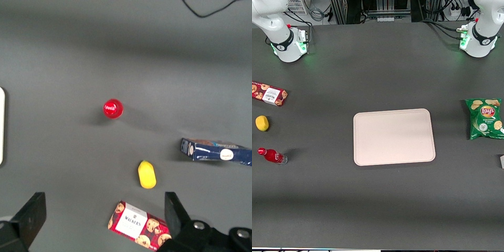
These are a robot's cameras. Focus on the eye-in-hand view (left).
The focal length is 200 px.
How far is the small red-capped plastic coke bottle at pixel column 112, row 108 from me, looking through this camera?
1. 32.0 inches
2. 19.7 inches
2
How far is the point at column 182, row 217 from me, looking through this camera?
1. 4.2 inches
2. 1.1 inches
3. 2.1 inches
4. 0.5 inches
1
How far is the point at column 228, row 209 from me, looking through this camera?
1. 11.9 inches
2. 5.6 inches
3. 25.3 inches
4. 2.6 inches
3
